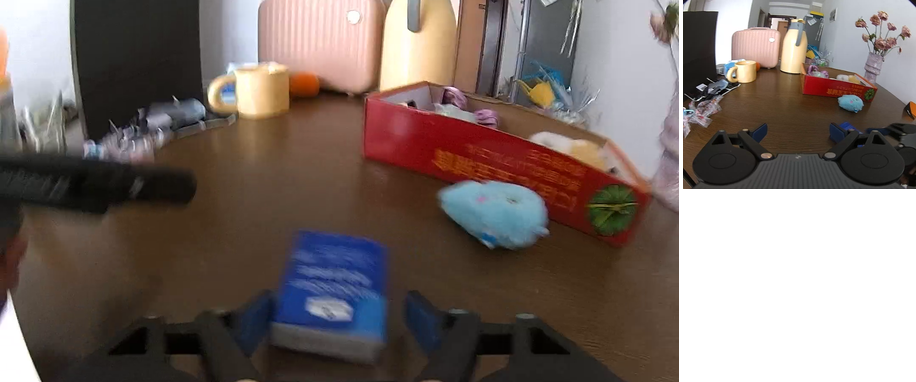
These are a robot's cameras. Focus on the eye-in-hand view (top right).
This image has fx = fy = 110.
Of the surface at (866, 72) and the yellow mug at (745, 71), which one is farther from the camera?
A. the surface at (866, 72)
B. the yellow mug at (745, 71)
A.
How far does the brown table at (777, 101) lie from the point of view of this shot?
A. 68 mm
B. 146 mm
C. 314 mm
C.
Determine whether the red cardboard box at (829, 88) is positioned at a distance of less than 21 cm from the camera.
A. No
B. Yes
A.
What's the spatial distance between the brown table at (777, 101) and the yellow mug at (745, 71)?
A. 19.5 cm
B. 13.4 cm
A.
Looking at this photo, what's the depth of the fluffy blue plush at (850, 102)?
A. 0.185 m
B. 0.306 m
B.
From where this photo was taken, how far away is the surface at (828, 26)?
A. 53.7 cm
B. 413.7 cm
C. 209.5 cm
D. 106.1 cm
C.
